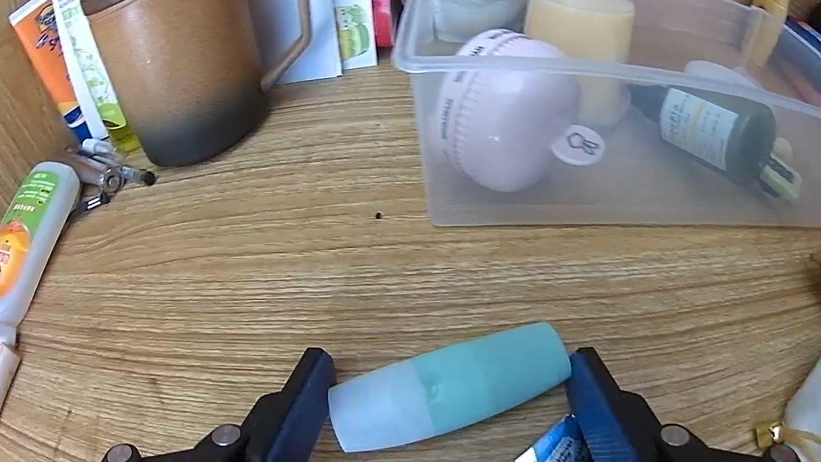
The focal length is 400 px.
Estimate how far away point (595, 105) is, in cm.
11.0
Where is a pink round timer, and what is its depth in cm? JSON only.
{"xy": [500, 110], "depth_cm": 11.3}
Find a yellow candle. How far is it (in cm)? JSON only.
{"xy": [584, 38], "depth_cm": 15.6}
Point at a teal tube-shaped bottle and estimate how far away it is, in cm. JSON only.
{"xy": [450, 394], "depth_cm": 10.4}
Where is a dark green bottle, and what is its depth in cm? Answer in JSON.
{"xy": [714, 127], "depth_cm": 11.4}
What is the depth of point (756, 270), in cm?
14.7
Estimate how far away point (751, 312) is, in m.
0.134
